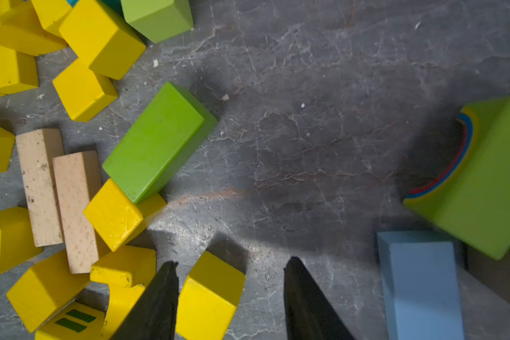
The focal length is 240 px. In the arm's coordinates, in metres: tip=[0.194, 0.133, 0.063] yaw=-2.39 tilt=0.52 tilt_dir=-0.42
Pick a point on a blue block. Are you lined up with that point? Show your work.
Blue block: pixel (423, 315)
Going straight down, the gripper lands at: (248, 232)
Offset right in the image ~ 0.089 m
Offset up in the image ~ -0.027 m
Image right, in the arm's axes = (cos(yaw), sin(yaw)) = (cos(-2.39), sin(-2.39)) = (-0.731, -0.683)
Image up, in the arm's axes = (-sin(yaw), cos(yaw)) = (0.683, -0.731)
Move = offset right * image right + offset up * image up = 0.089 * (-0.731, -0.683) + (-0.027) * (0.683, -0.731) = (-0.083, -0.041) m
New position = tip + move = (0.194, 0.133) + (-0.083, -0.041) = (0.111, 0.092) m
Distance to move = sqrt((-0.083)**2 + (-0.041)**2) = 0.093 m
Lined up (within 0.02 m)? 0.093 >= 0.02, so no
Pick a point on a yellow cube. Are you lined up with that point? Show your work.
Yellow cube: pixel (211, 292)
Going straight down, the gripper lands at: (248, 232)
Offset right in the image ~ -0.016 m
Offset up in the image ~ -0.022 m
Image right, in the arm's axes = (cos(yaw), sin(yaw)) = (cos(-2.39), sin(-2.39)) = (-0.731, -0.683)
Image up, in the arm's axes = (-sin(yaw), cos(yaw)) = (0.683, -0.731)
Move = offset right * image right + offset up * image up = -0.016 * (-0.731, -0.683) + (-0.022) * (0.683, -0.731) = (-0.003, 0.027) m
New position = tip + move = (0.194, 0.133) + (-0.003, 0.027) = (0.191, 0.160) m
Distance to move = sqrt((-0.003)**2 + 0.027**2) = 0.027 m
Lined up (within 0.02 m)? 0.027 >= 0.02, so no
